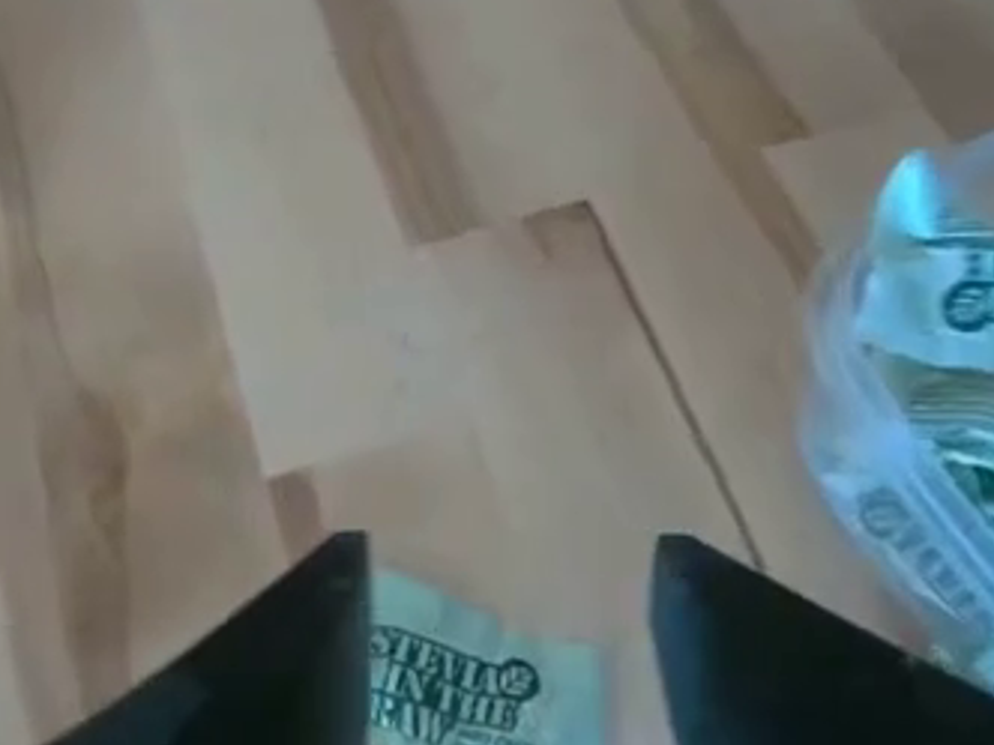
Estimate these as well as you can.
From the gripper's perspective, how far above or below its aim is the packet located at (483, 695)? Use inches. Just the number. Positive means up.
-2.2

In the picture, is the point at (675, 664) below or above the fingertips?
below

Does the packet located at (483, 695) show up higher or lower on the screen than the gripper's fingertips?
lower

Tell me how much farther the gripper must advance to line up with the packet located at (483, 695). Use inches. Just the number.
2.1

